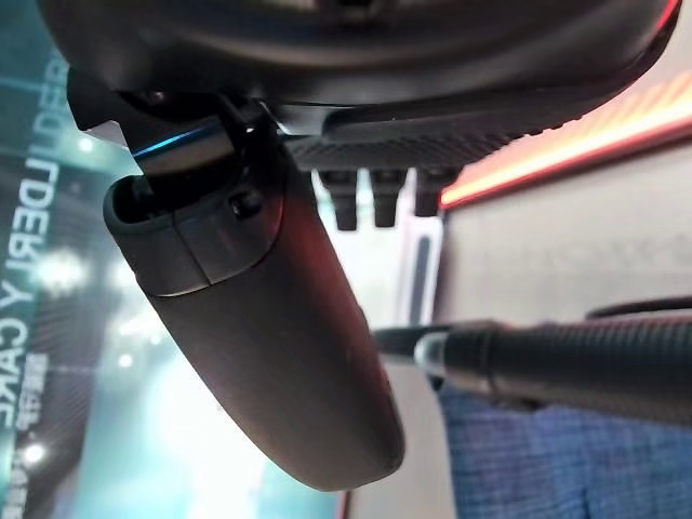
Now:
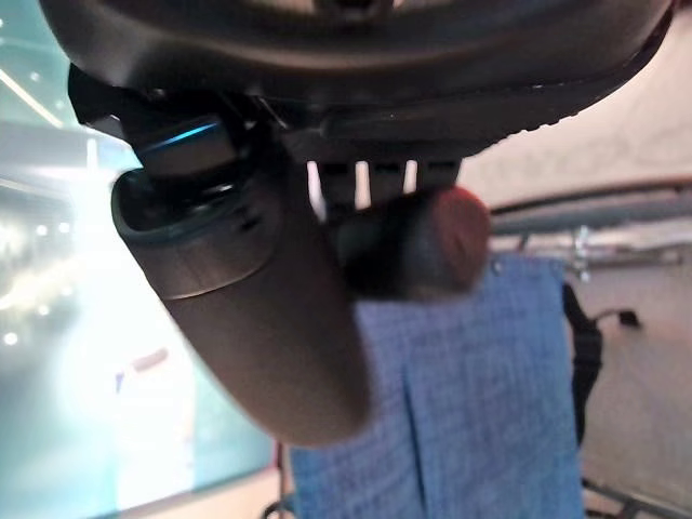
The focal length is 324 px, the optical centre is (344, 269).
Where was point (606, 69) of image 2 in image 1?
on the gripper
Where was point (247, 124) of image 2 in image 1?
on the gripper
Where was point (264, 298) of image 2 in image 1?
on the gripper
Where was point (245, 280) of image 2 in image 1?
on the gripper
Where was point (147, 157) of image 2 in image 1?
on the gripper
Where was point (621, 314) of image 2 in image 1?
out of view
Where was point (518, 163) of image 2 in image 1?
[678, 237]
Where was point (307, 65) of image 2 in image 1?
on the gripper
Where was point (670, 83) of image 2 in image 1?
out of view
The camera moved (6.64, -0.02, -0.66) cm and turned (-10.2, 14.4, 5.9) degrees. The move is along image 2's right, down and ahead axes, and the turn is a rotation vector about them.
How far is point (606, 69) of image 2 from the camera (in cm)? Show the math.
Match in image 1: it moves with the camera, so can't triangulate
Depth by eye ≈ 5.0 cm
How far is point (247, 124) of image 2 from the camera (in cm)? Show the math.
Match in image 1: it moves with the camera, so can't triangulate
Depth by eye ≈ 5.8 cm
